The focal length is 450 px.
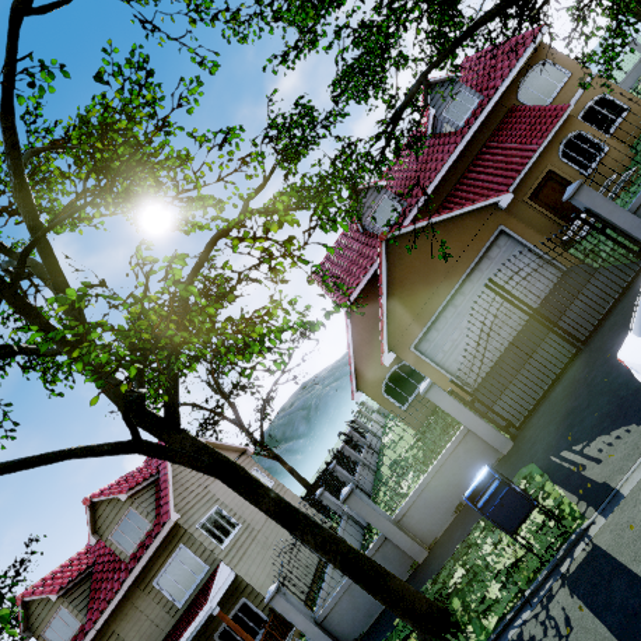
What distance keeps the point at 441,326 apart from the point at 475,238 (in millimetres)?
3182

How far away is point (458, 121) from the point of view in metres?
20.8

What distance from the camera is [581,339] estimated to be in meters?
10.9

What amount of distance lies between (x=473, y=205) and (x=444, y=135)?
358 inches

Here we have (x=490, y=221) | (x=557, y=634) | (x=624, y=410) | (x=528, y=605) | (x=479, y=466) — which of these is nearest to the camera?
(x=557, y=634)

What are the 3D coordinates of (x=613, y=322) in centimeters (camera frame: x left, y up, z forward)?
(-666, -4, 997)

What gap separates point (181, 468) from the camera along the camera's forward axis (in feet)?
66.4

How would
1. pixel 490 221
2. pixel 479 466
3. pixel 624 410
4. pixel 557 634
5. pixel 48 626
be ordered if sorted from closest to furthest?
pixel 557 634 → pixel 624 410 → pixel 479 466 → pixel 490 221 → pixel 48 626

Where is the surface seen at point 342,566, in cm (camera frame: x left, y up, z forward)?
(-43, -459, 846)

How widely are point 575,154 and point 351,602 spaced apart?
18145 mm

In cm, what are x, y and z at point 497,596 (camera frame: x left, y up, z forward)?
(-297, -461, 748)

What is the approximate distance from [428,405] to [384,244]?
30.7ft

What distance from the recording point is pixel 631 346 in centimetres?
656

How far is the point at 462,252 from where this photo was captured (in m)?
15.0

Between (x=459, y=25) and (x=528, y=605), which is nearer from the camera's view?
(x=528, y=605)

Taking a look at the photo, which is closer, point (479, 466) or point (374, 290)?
point (479, 466)

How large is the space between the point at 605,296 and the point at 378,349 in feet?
37.3

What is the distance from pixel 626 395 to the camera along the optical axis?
7747 millimetres

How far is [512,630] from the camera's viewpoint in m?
6.67

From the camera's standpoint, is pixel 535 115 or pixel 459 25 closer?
pixel 459 25

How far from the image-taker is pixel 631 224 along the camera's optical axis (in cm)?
1018

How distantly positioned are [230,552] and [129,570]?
3703 mm

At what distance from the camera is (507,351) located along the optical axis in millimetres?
14545
